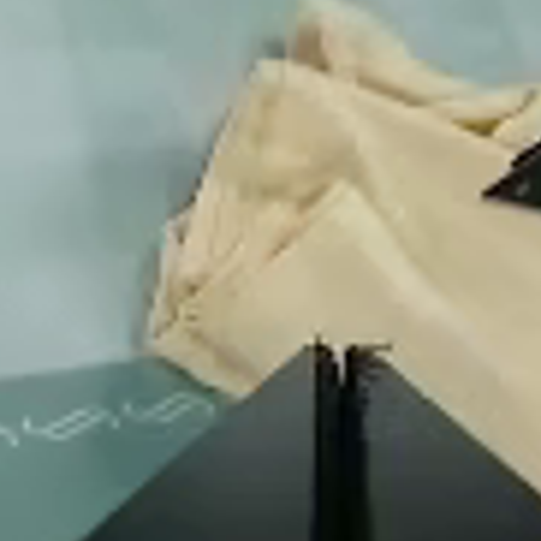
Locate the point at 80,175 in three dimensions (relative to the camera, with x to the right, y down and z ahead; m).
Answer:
(-0.066, -0.033, 0.500)

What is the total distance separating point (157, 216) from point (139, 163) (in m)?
0.02

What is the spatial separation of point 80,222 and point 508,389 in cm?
16.9

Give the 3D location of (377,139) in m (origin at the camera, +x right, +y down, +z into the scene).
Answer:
(0.040, -0.049, 0.530)

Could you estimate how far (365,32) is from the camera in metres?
0.56

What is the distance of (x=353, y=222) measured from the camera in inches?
20.83

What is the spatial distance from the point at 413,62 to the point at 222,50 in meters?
0.08

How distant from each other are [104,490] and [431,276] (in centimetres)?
14.6

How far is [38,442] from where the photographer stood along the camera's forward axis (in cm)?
47.2

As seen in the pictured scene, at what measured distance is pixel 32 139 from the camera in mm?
498

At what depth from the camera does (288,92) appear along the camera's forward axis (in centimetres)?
53.4

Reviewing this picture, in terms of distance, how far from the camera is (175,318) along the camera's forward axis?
500 millimetres

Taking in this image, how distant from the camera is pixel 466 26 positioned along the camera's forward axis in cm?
58.1

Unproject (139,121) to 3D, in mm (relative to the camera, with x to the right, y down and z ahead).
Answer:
(-47, -53, 515)

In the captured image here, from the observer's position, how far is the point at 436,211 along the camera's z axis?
537 mm

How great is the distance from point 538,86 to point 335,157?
10.6 cm

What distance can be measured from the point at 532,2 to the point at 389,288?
152 mm

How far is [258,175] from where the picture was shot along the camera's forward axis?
1.717ft
